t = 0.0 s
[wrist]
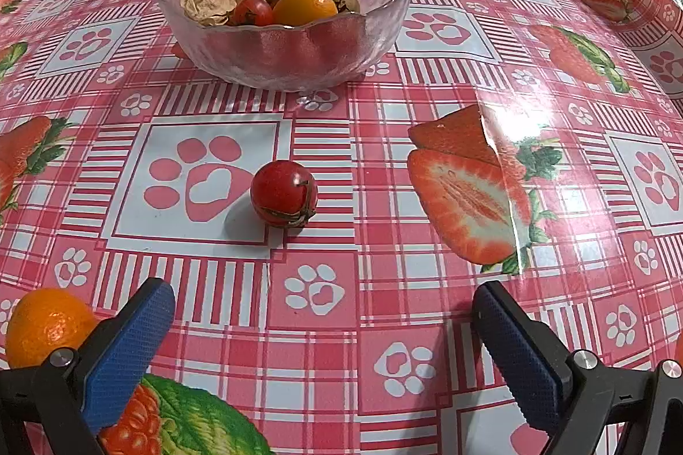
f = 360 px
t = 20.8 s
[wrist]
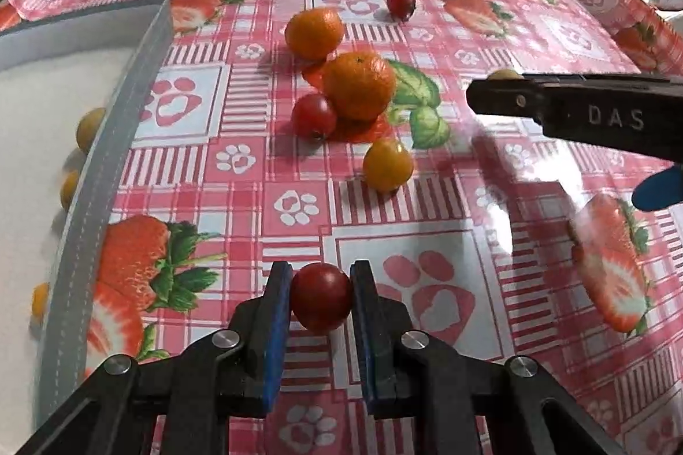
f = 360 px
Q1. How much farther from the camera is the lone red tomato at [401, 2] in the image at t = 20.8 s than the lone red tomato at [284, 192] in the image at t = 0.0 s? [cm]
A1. 14.0 centimetres.

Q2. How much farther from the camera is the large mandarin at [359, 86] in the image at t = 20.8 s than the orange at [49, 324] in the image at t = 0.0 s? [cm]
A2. 9.7 centimetres.

